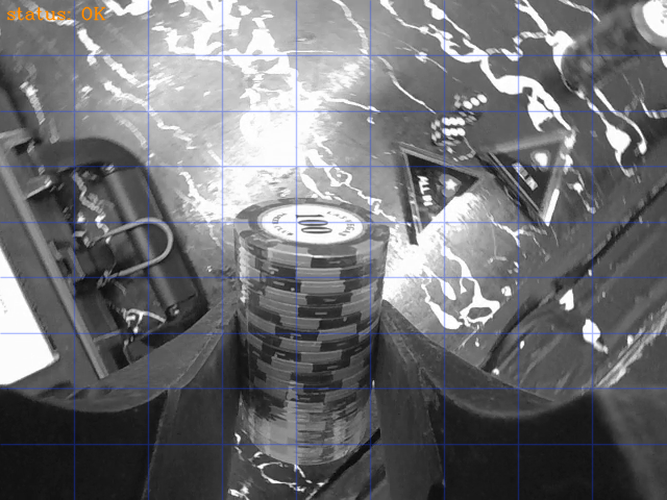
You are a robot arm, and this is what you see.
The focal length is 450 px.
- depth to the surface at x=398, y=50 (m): 0.308
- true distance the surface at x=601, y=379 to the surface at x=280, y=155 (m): 0.277
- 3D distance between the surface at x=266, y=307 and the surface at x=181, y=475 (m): 0.040
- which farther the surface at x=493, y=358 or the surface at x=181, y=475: surface at x=493, y=358
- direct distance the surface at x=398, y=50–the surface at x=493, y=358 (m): 0.224
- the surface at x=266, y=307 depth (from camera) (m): 0.104
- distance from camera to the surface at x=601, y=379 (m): 0.328
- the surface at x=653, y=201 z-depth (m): 0.335
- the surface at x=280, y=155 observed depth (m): 0.300
